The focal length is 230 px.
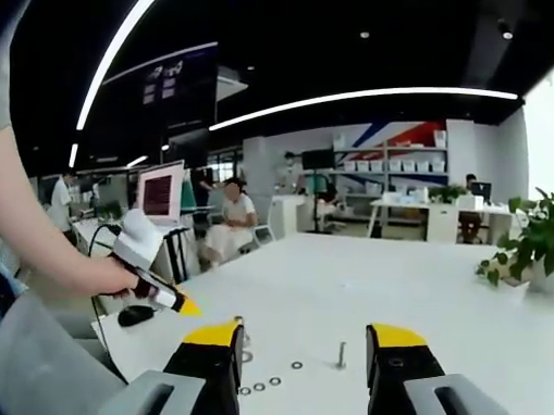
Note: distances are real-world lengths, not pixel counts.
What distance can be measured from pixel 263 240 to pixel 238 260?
1611 millimetres

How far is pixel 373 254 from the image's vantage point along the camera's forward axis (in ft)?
2.882

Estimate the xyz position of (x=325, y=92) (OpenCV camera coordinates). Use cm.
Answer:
(92.4, -231.3, 413.4)

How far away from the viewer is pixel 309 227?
430.7 cm

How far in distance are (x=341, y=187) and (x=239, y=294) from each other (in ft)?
16.977

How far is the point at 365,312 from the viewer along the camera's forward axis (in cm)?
48.0

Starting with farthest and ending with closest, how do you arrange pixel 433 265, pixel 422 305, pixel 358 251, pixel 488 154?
pixel 488 154 > pixel 358 251 > pixel 433 265 > pixel 422 305

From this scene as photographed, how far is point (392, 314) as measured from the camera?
0.449 meters

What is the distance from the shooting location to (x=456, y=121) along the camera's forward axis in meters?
3.721

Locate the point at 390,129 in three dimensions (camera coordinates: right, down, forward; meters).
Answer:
(2.606, -1.887, 4.748)

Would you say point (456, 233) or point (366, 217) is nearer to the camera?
point (456, 233)

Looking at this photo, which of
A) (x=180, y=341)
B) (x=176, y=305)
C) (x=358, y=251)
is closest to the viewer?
(x=176, y=305)

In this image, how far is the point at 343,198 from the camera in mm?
5262

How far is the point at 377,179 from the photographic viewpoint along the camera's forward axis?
493.1cm

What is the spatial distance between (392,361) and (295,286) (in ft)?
2.058

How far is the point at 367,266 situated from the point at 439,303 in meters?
0.328

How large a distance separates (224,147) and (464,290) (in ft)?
21.959

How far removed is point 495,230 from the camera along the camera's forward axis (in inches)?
86.91

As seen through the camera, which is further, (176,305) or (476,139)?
(476,139)

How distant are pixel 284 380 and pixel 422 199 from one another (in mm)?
3204

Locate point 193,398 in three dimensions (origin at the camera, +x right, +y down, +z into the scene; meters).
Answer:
(-0.027, 0.055, 0.047)

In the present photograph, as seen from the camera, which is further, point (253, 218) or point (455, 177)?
point (455, 177)

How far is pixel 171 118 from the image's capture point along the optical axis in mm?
732
